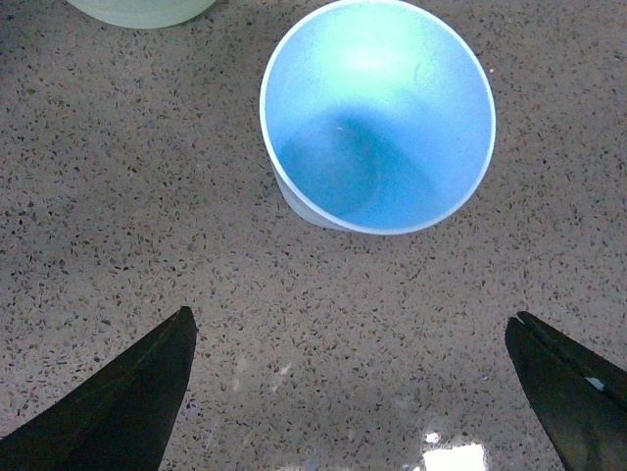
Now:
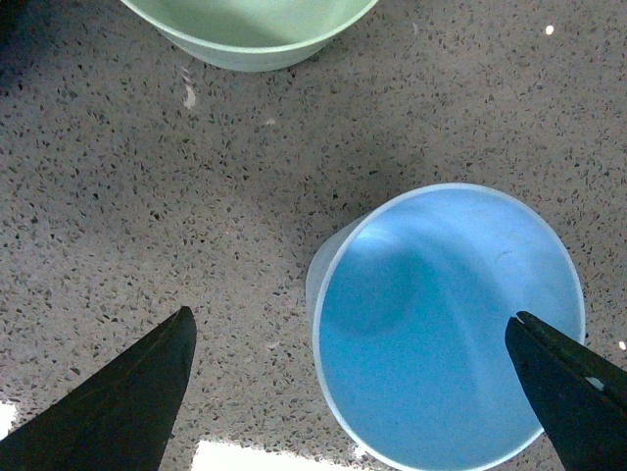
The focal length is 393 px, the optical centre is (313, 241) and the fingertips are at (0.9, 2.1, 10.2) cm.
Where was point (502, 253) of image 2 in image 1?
[416, 69]
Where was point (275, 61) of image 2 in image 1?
[186, 1]
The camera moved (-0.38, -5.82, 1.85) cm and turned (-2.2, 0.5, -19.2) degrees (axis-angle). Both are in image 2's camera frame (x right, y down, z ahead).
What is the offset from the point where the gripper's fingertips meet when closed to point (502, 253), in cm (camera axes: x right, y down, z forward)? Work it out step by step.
In image 1: (416, 69)
Lens distortion: small
Corrected for the turn = (416, 69) rotated by (2.2, -0.5, 19.2) degrees = (468, 95)
Disparity in y = 95 − 253 = -158 px
Pixels from centre = 95 − 241 = -146 px
Depth = (focal length × move down − pixels from centre × move ahead) / disparity = (393 × (-5.82) − (-146) × 1.85) / (-158) = (-2287.26 − (-270.1)) / (-158) = -2017.16 / (-158) = 12.8 cm
Right of the camera = (x − centre x) × depth / focal length = (502 − 313) × 12.8 / 393 = 6.2 cm
Down from the camera = (y − centre y) × depth / focal length = (253 − 241) × 12.8 / 393 = 0.4 cm
Offset = (right, down, depth) − fingertips = (6.2, 0.4, 12.8) − (0.9, 2.1, 10.2) = (5.3, -1.7, 2.6) cm
Between the fingers? no
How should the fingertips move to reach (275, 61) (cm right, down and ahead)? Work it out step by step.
In image 1: (186, 1)
Lens distortion: small
Corrected for the turn = (186, 1) rotated by (2.2, -0.5, 19.2) degrees = (270, -51)
Disparity in y = -51 − 61 = -112 px
Pixels from centre = -51 − 241 = -292 px
Depth = (focal length × move down − pixels from centre × move ahead) / disparity = (393 × (-5.82) − (-292) × 1.85) / (-112) = (-2287.26 − (-540.2)) / (-112) = -1747.06 / (-112) = 15.6 cm
Right of the camera = (x − centre x) × depth / focal length = (275 − 313) × 15.6 / 393 = -1.5 cm
Down from the camera = (y − centre y) × depth / focal length = (61 − 241) × 15.6 / 393 = -7.1 cm
Offset = (right, down, depth) − fingertips = (-1.5, -7.1, 15.6) − (0.9, 2.1, 10.2) = (-2.4, -9.2, 5.4) cm
Between the fingers? no
